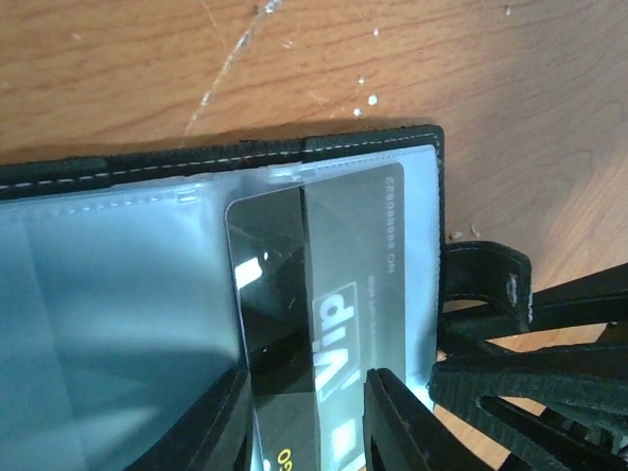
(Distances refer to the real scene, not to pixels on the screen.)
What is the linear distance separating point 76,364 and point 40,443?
0.01m

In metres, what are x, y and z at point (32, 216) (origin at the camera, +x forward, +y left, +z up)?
(0.062, 0.043, 0.003)

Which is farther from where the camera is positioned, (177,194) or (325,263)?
(325,263)

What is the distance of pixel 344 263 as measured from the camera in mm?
104

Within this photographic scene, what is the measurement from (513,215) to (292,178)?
0.13m

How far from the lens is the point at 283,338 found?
9.6cm

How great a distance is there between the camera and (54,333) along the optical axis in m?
0.07

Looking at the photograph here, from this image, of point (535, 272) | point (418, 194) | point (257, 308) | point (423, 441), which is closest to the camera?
point (423, 441)

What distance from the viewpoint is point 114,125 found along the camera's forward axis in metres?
0.07

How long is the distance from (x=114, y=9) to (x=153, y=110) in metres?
0.02

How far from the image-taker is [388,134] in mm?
111

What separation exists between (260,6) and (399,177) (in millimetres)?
54

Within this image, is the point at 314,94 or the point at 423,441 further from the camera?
the point at 314,94

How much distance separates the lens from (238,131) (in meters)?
0.09

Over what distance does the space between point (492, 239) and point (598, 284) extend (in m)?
0.04

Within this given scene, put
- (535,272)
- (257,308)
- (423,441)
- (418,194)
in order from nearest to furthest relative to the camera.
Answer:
(423,441), (257,308), (418,194), (535,272)

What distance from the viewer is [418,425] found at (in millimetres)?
66

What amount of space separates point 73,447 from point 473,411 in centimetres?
10.9

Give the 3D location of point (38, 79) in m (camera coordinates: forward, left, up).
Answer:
(0.066, 0.045, 0.026)

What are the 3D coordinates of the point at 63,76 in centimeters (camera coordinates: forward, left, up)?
(6.8, 4.2, 2.7)

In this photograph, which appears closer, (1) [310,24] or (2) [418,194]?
(1) [310,24]

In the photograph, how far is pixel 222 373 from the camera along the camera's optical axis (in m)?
0.09

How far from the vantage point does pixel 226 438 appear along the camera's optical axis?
0.238 feet
